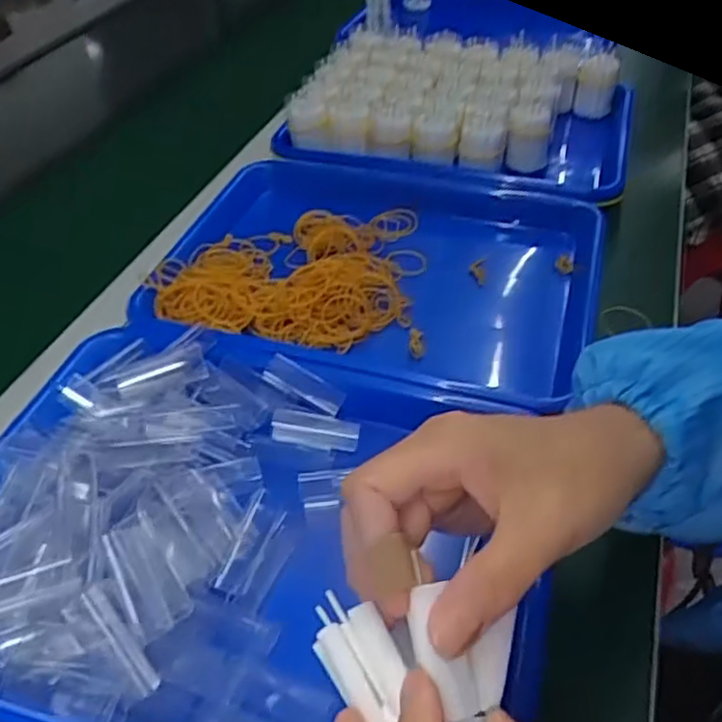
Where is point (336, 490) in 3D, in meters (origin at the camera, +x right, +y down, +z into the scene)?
(-0.014, 0.076, 0.406)

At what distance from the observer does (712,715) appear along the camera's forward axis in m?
0.45

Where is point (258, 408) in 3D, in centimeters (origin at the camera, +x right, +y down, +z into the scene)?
(-6.4, 3.0, 43.3)

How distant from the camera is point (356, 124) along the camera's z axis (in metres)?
0.64

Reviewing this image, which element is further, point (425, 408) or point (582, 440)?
point (425, 408)

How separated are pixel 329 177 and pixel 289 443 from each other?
1.030 feet

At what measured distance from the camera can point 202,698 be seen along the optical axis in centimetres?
32.2

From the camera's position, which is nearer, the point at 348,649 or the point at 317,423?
the point at 348,649

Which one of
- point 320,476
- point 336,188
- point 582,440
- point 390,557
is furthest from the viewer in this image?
point 336,188

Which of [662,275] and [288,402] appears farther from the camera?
[662,275]

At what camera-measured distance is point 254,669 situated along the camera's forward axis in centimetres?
34.0

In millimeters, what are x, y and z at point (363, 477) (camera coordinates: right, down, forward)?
(1, 44, 264)

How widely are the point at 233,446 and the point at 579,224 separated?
349 millimetres

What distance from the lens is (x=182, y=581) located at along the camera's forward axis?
13.82 inches

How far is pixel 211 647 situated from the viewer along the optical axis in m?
0.34

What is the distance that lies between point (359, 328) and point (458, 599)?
294mm

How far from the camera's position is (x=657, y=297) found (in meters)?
0.86

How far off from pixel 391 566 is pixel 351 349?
255mm

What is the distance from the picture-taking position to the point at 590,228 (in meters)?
0.58

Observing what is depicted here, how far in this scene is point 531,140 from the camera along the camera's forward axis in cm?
64.5

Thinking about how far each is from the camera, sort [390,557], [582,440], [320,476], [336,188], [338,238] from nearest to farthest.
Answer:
[390,557], [582,440], [320,476], [338,238], [336,188]

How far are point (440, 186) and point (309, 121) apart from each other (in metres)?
0.14

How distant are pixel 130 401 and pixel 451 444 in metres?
0.23
